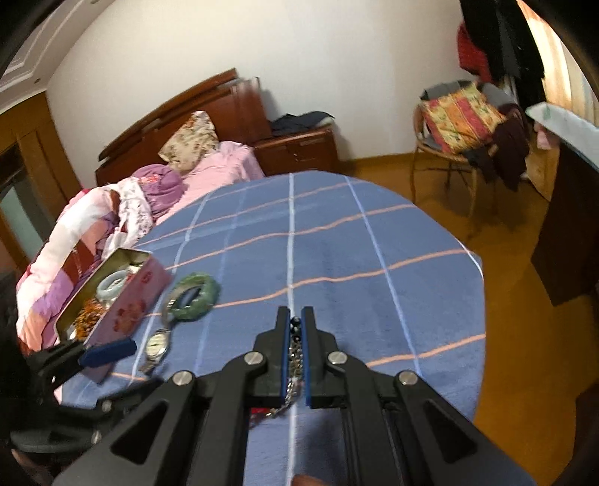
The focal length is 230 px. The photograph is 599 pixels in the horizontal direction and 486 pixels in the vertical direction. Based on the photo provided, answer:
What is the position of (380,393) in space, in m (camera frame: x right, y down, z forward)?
(0.028, 0.044, 0.060)

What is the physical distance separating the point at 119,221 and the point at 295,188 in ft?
3.079

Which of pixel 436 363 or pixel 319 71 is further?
pixel 319 71

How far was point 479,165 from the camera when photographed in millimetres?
650

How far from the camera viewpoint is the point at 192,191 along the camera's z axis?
1064mm

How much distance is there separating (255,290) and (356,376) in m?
0.176

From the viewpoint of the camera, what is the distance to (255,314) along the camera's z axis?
8.22 inches

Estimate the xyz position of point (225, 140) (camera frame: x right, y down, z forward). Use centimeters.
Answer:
(-47.6, -83.0, 144.7)

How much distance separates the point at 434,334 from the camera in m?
0.134

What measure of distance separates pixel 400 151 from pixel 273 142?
106.5 centimetres

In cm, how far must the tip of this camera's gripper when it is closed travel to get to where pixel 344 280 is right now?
8.8

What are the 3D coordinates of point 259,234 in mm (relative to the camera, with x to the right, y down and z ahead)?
(-43, -28, 298)

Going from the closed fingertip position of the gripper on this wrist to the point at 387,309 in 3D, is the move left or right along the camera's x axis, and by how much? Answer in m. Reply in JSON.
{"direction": "right", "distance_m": 0.073}

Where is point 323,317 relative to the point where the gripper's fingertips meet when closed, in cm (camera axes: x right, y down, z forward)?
(2.4, 1.4, 5.2)

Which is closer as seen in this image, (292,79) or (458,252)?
(458,252)

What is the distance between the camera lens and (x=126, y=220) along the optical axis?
30.87 inches

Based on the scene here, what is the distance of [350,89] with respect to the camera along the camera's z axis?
1.337 metres

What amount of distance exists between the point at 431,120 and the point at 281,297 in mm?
1199

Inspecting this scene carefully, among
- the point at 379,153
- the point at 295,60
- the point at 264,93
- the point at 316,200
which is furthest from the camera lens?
the point at 379,153

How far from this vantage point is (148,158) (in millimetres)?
1564

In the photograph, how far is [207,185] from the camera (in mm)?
1069

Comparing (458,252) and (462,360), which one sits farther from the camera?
(458,252)

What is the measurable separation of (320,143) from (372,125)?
594 mm

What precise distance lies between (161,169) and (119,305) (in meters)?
1.057

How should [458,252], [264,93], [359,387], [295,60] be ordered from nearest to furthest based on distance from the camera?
1. [359,387]
2. [458,252]
3. [295,60]
4. [264,93]

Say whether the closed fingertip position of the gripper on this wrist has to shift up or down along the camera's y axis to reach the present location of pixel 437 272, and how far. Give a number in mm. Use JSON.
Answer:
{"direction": "up", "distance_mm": 22}

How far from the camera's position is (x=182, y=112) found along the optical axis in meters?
1.360
